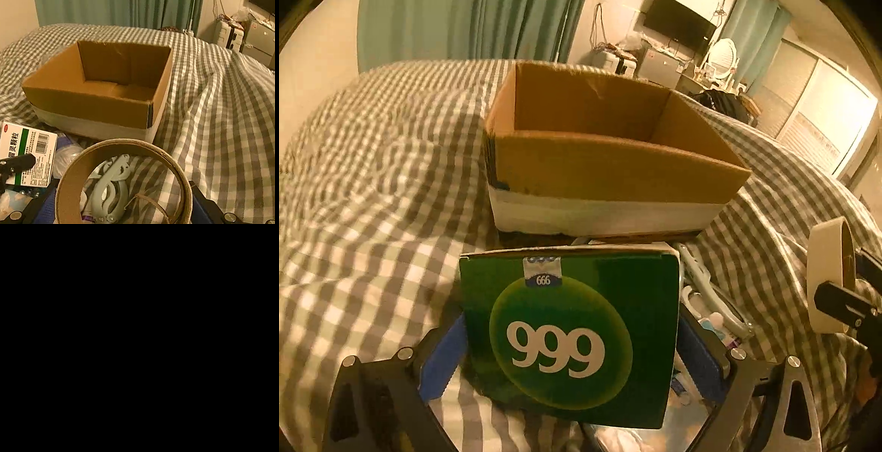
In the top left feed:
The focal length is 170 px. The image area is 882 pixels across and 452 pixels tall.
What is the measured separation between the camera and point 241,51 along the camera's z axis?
1.547 meters

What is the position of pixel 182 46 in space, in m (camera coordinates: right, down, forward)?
(0.161, -0.233, 0.554)

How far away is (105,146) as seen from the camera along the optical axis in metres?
0.095

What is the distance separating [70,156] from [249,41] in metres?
1.970

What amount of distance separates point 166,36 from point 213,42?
1.496 metres

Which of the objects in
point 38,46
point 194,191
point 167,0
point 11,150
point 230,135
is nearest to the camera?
point 194,191

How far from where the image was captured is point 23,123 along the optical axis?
0.277 metres

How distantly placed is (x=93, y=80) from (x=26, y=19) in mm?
642

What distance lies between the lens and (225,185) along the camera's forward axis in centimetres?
15.8

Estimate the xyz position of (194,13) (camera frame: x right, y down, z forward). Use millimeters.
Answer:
(734, -1252, 1792)

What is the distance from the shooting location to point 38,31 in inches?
24.09

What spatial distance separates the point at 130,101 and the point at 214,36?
1986 mm

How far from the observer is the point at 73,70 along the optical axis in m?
0.365

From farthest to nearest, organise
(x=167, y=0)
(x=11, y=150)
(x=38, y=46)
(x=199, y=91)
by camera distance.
1. (x=167, y=0)
2. (x=38, y=46)
3. (x=199, y=91)
4. (x=11, y=150)

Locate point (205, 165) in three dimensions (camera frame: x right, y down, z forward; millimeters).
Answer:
(91, 67, 200)

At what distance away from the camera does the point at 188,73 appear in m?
0.419

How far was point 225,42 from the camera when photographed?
4.998 ft

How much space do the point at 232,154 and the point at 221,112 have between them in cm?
10.3

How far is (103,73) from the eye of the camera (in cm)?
39.9

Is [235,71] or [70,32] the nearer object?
[235,71]

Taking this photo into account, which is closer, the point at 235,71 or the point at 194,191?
the point at 194,191

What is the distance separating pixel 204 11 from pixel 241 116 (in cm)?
203.6

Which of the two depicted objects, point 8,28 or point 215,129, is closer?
point 215,129
